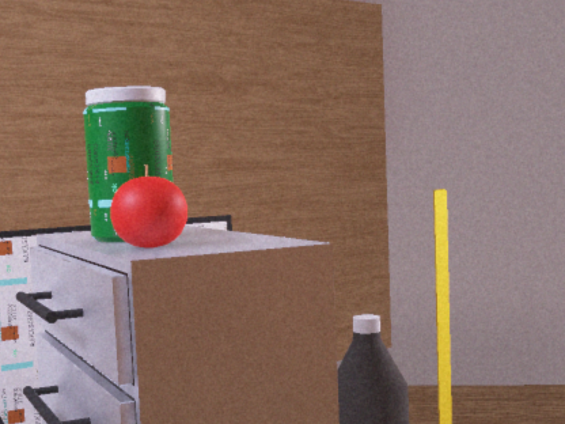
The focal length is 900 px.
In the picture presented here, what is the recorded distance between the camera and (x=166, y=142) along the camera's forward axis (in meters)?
0.897

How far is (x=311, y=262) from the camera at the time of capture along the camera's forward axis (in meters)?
0.756

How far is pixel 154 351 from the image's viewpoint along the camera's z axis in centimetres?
69.8

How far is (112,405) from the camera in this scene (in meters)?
0.727

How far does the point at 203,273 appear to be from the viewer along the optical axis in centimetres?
71.4

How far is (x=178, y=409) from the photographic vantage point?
70.8 cm

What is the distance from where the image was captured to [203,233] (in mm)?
962

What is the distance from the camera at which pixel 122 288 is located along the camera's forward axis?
70.2cm
